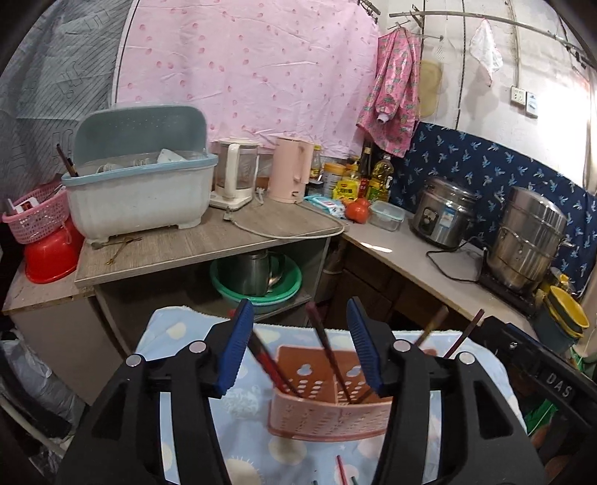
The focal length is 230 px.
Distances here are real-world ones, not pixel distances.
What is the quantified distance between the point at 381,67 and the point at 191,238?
1.195m

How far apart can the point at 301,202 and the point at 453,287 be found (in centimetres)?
63.8

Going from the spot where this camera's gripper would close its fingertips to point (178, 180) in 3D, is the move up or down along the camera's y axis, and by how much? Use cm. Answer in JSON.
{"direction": "up", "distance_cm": 17.6}

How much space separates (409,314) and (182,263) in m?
0.727

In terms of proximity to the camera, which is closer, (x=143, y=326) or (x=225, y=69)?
(x=225, y=69)

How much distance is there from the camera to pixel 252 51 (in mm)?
602

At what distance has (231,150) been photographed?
0.621 metres

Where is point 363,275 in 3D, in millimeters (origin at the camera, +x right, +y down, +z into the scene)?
(262, 133, 897)

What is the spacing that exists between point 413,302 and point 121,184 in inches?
35.28

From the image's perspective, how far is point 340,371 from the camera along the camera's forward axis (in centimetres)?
23.4

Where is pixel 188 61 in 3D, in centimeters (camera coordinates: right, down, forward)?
(-34.8, -57.2, 49.3)

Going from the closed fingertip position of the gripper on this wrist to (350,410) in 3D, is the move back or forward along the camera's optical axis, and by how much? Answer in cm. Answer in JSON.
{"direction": "forward", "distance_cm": 4.1}

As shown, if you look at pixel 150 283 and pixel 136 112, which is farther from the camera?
pixel 150 283

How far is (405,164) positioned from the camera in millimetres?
1143

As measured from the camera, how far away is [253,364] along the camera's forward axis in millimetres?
319

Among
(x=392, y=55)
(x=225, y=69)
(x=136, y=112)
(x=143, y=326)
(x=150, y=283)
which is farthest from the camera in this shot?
(x=392, y=55)

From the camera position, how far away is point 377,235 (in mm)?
819

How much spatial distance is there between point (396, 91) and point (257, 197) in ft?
2.769

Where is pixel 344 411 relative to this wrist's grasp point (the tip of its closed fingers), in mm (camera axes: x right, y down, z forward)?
(43, 126, 42)

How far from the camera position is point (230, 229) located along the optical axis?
600 mm

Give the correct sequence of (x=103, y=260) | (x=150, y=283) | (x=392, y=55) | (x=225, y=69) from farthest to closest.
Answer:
(x=392, y=55) > (x=150, y=283) > (x=225, y=69) > (x=103, y=260)

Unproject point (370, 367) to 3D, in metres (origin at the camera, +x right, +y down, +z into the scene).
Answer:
(0.028, 0.049, 0.077)

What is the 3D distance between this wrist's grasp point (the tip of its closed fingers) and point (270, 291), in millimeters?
753

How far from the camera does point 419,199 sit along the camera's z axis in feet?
3.748

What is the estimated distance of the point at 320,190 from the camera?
40.10 inches

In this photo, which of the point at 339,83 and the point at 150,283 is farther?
the point at 339,83

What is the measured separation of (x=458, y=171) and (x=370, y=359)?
118.1 cm
